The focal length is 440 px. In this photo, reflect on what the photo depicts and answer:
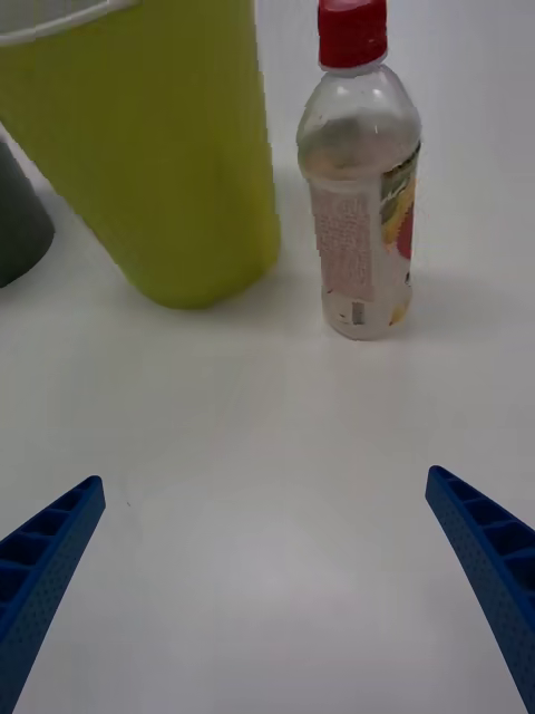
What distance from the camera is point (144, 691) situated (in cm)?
22.5

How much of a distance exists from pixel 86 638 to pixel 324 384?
21.8 cm

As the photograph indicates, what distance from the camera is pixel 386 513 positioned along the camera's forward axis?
0.260 metres

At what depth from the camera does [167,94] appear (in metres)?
0.247

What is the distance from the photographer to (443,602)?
225 millimetres

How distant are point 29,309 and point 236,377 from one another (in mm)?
263

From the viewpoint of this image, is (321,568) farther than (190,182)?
No

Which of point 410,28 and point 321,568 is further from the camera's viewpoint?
point 410,28

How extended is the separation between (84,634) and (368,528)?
6.90 inches

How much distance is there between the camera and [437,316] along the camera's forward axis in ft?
1.107

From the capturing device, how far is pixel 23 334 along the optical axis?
1.441 feet

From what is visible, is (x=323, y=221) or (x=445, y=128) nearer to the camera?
(x=323, y=221)

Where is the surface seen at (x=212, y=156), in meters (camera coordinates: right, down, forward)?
(-0.034, -0.138, 0.296)

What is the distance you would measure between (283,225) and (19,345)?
11.37 inches

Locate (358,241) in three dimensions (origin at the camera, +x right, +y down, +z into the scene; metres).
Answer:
(0.058, -0.072, 0.264)

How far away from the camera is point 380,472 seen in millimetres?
276

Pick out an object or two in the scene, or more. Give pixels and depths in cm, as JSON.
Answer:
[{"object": "bottle", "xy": [360, 201], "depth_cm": 24.0}, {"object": "green bin", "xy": [167, 167], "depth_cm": 28.4}]

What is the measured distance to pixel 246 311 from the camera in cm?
38.8
